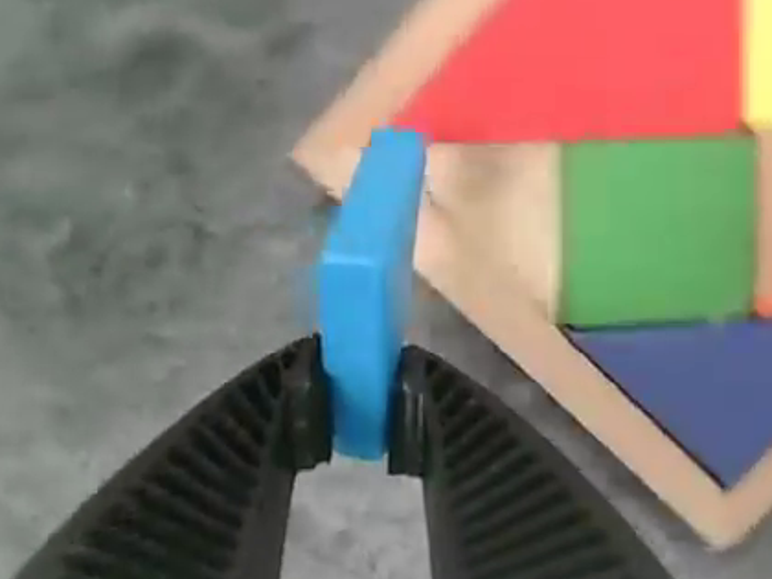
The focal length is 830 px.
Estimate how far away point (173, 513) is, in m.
0.090
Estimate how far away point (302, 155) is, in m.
0.155
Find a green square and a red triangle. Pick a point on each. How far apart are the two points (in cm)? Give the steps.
Green square: at (660, 212), depth ≈ 16.1 cm
Red triangle: at (611, 41), depth ≈ 15.6 cm
Difference across the image ≈ 3.4 cm
Depth difference = 16.1 - 15.6 = 0.5 cm
Distance = sqrt(difference across the image^2 + depth difference^2) = sqrt(3.4^2 + 0.5^2) = 3.4 cm
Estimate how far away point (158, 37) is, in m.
0.155
